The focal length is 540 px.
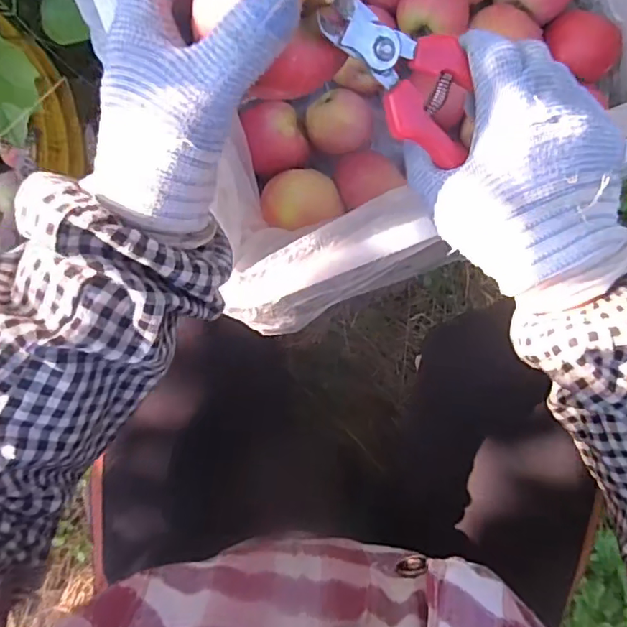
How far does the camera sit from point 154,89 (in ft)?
0.731

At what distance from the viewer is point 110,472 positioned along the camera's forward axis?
0.431 m

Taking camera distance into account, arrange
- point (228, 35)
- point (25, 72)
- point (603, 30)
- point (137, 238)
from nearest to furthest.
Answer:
point (228, 35) < point (137, 238) < point (25, 72) < point (603, 30)

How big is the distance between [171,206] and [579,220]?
0.188m

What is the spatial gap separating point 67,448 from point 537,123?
27.2 cm

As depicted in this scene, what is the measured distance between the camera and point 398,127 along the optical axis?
0.817 ft

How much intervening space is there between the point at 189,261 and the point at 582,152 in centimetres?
18.8

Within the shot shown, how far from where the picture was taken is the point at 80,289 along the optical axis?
0.805ft

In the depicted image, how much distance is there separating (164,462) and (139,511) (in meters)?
0.041

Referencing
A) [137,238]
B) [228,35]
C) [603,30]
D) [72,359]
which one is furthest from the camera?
[603,30]

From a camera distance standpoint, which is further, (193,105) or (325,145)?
(325,145)

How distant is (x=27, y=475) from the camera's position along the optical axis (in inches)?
11.69

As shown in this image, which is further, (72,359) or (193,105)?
(72,359)

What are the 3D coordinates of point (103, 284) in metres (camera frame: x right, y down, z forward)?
(-0.089, -0.015, 0.246)

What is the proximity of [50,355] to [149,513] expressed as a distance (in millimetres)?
217

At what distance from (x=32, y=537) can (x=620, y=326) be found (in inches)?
12.27

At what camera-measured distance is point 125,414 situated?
1.049 ft

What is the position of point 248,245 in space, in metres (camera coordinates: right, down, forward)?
(-0.048, -0.055, 0.421)

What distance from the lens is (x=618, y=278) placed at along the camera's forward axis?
0.249 meters

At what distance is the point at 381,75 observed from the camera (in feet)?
0.794

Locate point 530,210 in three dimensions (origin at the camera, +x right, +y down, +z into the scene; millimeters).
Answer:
(103, -49, 242)

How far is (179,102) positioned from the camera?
0.219m
